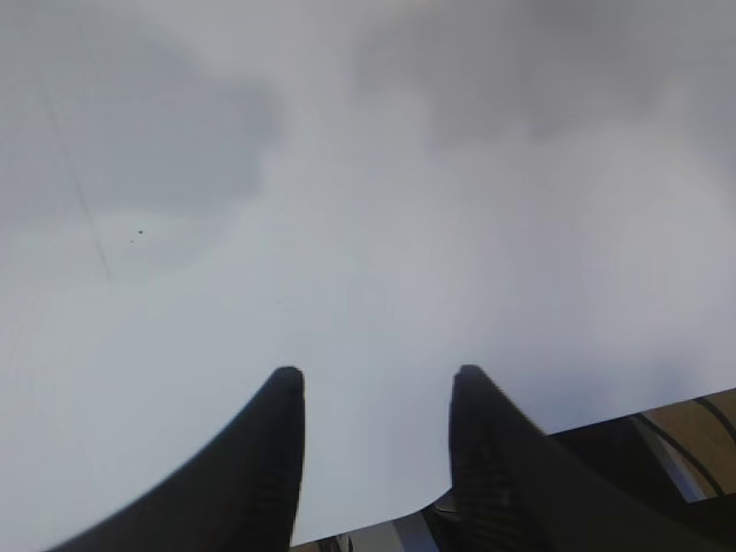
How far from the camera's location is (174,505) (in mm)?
70

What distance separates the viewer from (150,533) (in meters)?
0.064

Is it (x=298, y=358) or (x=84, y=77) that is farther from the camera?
(x=298, y=358)

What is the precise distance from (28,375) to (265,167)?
0.422 feet

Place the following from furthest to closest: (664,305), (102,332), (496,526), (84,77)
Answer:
(664,305) → (102,332) → (84,77) → (496,526)

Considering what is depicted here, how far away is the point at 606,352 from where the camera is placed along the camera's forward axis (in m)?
0.281

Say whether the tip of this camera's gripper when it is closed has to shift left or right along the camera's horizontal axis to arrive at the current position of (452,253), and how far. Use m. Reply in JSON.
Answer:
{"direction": "right", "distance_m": 0.036}

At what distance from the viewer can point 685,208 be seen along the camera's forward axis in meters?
0.269

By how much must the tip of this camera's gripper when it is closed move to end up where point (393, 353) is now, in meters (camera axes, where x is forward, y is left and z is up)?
(0.139, -0.010, -0.013)

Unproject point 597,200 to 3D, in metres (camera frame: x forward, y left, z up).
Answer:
(0.260, -0.105, 0.026)

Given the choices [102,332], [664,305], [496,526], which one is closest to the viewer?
[496,526]

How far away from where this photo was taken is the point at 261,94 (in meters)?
0.223

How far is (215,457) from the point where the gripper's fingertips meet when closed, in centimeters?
4.5

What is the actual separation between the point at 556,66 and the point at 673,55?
0.180ft

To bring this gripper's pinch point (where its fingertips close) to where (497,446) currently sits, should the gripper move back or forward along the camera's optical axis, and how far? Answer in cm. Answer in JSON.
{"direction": "back", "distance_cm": 3.4}

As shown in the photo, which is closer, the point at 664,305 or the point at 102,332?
the point at 102,332

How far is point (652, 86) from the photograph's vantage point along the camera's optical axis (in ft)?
0.824

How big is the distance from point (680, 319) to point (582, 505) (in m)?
0.249

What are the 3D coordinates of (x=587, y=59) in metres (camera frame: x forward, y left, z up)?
(0.243, -0.093, 0.084)

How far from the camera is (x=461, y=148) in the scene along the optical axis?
24.2 cm

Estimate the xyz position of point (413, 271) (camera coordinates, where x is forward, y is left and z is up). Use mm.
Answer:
(252, -20, -7)

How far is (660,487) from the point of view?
0.527 metres

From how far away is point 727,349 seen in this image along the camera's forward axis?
11.60 inches

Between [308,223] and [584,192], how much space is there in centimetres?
12.6

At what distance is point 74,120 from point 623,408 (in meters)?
0.284

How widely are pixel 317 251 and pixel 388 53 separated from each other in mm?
86
